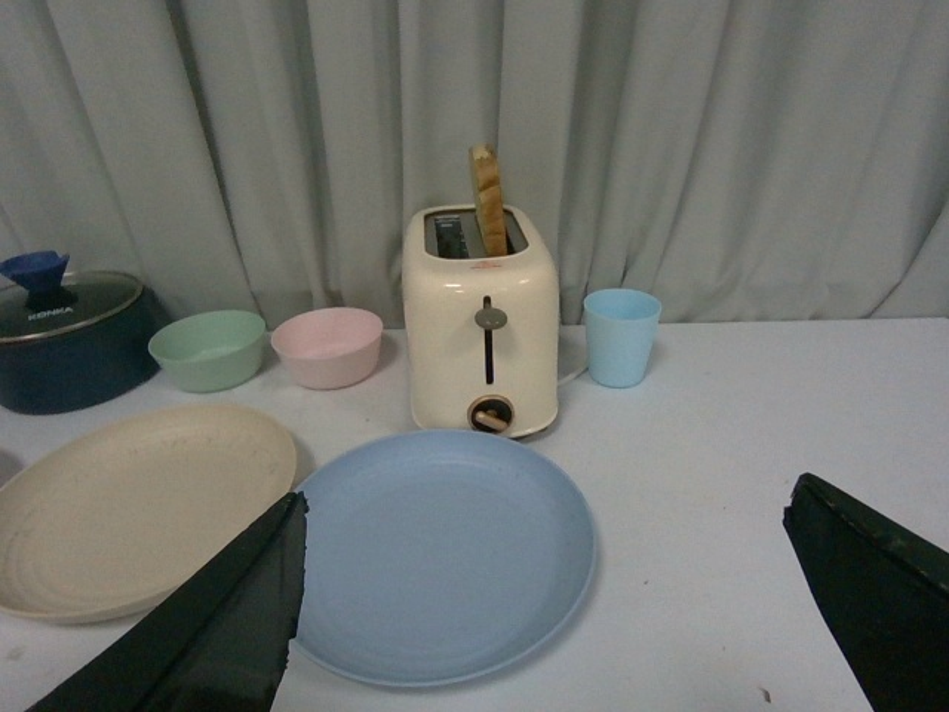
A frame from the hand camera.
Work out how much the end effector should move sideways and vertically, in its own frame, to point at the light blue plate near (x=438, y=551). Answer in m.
0.035 meters to the left; 0.256 meters down.
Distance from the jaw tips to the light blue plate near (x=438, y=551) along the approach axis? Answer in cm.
22.0 centimeters.
